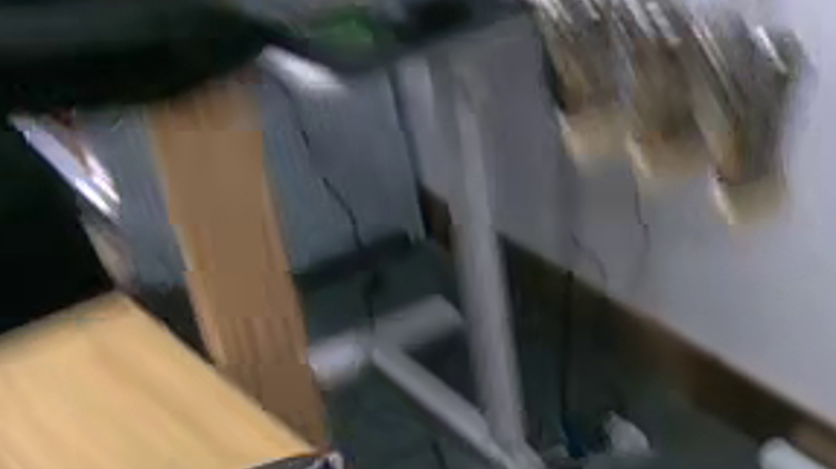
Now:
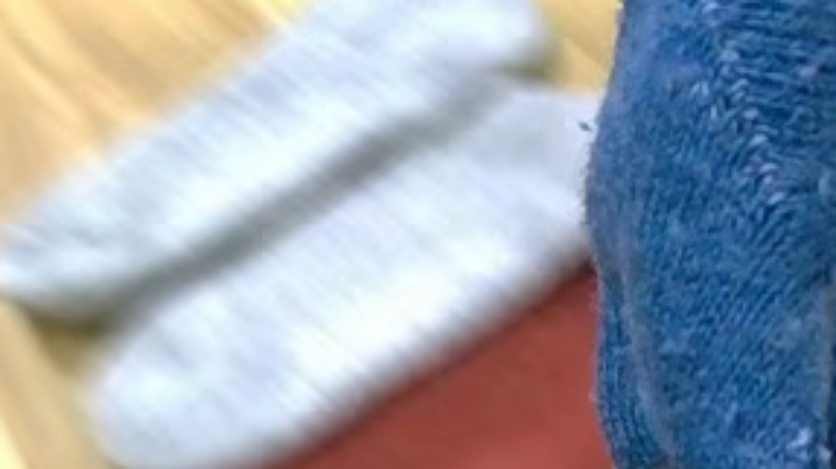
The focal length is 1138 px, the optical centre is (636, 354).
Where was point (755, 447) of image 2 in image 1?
out of view
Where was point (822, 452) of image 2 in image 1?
out of view
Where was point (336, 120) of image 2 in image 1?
out of view
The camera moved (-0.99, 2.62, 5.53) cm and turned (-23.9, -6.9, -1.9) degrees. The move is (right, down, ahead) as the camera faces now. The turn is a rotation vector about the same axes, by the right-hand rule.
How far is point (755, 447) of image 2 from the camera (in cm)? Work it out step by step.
Same point in image 1: out of view, so can't triangulate
Estimated depth ≈ 7.8 cm
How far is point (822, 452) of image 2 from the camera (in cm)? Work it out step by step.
Same point in image 1: out of view, so can't triangulate
Estimated depth ≈ 8.1 cm
